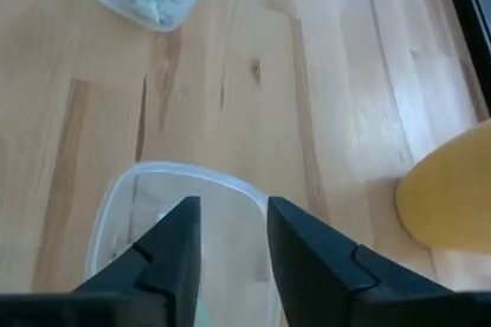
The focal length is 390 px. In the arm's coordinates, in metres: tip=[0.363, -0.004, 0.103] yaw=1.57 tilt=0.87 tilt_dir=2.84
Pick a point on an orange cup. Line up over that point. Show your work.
Orange cup: pixel (490, 197)
Where the gripper would land: (154, 275)
Error right in the picture ≈ 0.178 m
Error up in the picture ≈ 0.042 m
Picture right, in the arm's axes = (cos(yaw), sin(yaw)) = (cos(1.57), sin(1.57)) = (0.001, 1.000)
Picture up, in the arm's axes = (-sin(yaw), cos(yaw)) = (-1.000, 0.001)
Move = error right · picture right + error up · picture up = 0.178 · (0.001, 1.000) + 0.042 · (-1.000, 0.001) = (-0.042, 0.178) m
New position = tip + move = (0.363, -0.004) + (-0.042, 0.178) = (0.321, 0.174) m
Distance to move = √((-0.042)² + 0.178²) = 0.183 m
Lined up already (within 0.02 m)? 0.183 ≥ 0.02, so no
